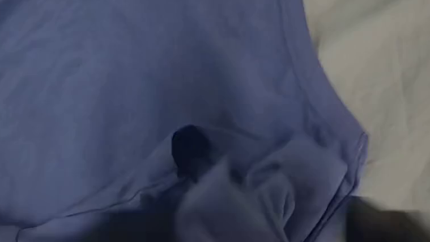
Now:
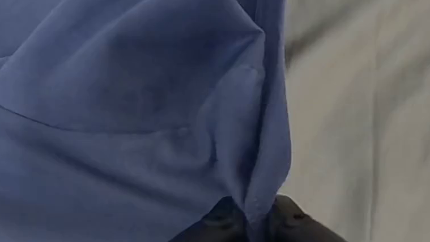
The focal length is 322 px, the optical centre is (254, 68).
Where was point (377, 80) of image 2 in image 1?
[403, 105]
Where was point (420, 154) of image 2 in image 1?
out of view
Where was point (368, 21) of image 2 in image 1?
[386, 49]
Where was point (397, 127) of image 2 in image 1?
[429, 146]
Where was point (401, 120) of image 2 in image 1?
out of view
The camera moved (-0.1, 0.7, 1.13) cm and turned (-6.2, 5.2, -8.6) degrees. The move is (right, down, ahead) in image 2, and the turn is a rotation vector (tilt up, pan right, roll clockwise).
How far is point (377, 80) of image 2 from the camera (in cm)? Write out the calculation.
In image 1: (403, 105)
Lens distortion: too large to triangulate
Depth ≈ 17.7 cm
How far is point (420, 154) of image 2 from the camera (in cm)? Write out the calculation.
In image 1: out of view, so can't triangulate
Depth ≈ 15.8 cm
